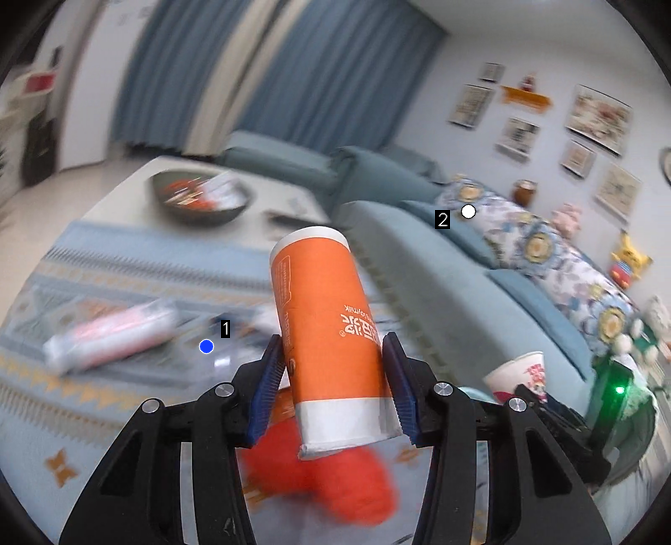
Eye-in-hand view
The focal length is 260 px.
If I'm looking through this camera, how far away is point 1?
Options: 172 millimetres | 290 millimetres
290 millimetres
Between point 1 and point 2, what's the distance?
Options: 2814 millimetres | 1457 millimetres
1457 millimetres
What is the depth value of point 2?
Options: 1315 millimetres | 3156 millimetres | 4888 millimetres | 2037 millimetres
1315 millimetres
